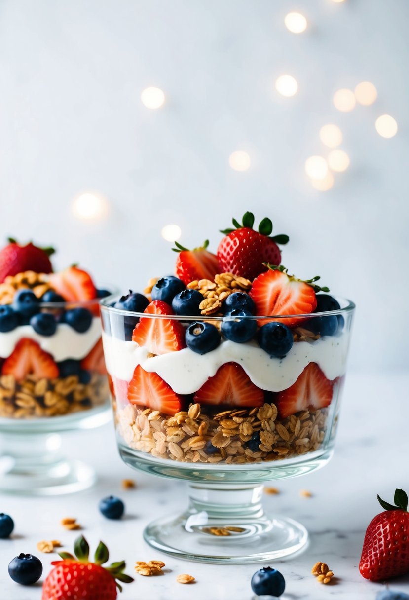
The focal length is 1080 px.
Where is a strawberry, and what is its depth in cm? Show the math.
Pixel: (283, 294)
Opposite edges: (250, 290), (327, 290)
Size in pixels = 327 - 250 = 77 px
Physical size ~ 3.7 cm
Depth = focal length * physical size / size in pixels = 1080 * 3.7 / 77 = 51.9 cm
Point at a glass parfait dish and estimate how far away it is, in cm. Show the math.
Pixel: (225, 424)
Opposite edges: (218, 562), (231, 317)
Size in pixels = sqrt((231 - 218)**2 + (562 - 317)**2) = 245 px
Physical size ~ 11.8 cm
Depth = focal length * physical size / size in pixels = 1080 * 11.8 / 245 = 52.0 cm
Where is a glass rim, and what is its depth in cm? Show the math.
Pixel: (222, 317)
Opposite edges: (101, 308), (353, 310)
Size in pixels = sqrt((353 - 101)**2 + (310 - 308)**2) = 252 px
Physical size ~ 12.2 cm
Depth = focal length * physical size / size in pixels = 1080 * 12.2 / 252 = 52.3 cm
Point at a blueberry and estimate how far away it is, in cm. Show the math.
Pixel: (275, 339)
Opposite edges: (260, 327), (289, 350)
Size in pixels = sqrt((289 - 260)**2 + (350 - 327)**2) = 37 px
Physical size ~ 1.7 cm
Depth = focal length * physical size / size in pixels = 1080 * 1.7 / 37 = 49.6 cm
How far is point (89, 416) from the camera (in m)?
0.661
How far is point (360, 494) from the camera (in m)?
0.627
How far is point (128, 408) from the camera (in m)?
0.536
